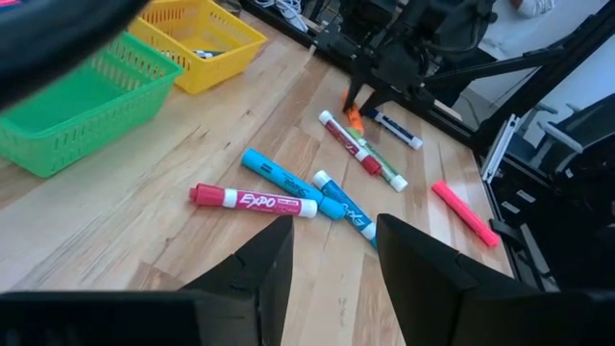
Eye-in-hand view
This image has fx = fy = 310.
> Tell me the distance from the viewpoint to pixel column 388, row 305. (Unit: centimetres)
29
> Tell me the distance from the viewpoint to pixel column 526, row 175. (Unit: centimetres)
69
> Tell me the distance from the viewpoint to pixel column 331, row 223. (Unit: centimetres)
33
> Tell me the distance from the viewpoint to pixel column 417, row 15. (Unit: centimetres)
37
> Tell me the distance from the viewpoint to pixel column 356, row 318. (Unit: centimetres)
27
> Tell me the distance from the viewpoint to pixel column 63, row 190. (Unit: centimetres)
23
